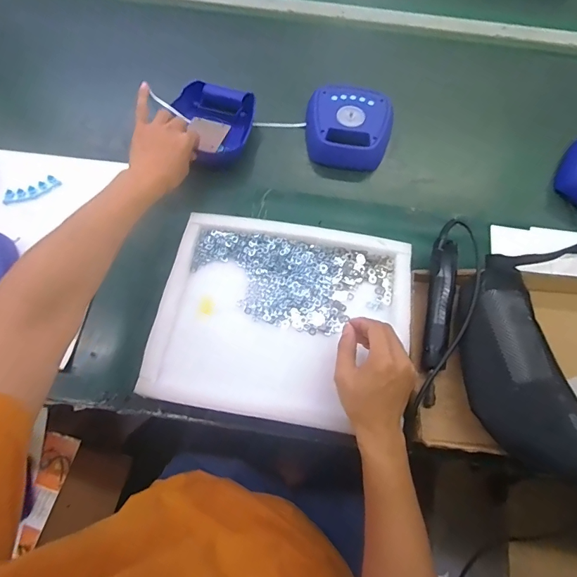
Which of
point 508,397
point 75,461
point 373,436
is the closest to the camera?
point 373,436

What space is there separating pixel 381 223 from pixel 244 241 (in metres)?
0.235

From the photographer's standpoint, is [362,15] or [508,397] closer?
[508,397]

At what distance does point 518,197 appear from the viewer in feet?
2.327

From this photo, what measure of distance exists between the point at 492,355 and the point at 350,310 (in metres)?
0.209

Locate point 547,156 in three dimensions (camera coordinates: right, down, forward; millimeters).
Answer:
(517, -264, 782)

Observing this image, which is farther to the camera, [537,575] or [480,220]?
[537,575]

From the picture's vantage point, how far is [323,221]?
2.197 feet

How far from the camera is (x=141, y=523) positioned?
0.428m

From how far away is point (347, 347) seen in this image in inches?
19.58

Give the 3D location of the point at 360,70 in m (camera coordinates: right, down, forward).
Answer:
(0.166, -0.502, 0.899)

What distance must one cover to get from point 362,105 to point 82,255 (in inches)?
22.16

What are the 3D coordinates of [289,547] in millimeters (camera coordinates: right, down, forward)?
(1, 344, 521)

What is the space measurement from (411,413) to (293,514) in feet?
0.794

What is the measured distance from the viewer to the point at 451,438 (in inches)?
20.46

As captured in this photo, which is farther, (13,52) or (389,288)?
(13,52)

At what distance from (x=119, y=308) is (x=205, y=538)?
0.353m

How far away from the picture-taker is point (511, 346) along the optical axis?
1.836ft

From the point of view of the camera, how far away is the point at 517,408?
20.25 inches

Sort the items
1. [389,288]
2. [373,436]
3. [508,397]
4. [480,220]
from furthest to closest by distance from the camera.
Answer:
1. [480,220]
2. [389,288]
3. [508,397]
4. [373,436]

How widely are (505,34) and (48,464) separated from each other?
138.1cm

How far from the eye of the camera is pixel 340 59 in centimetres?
90.8

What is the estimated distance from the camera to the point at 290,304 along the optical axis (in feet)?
1.926
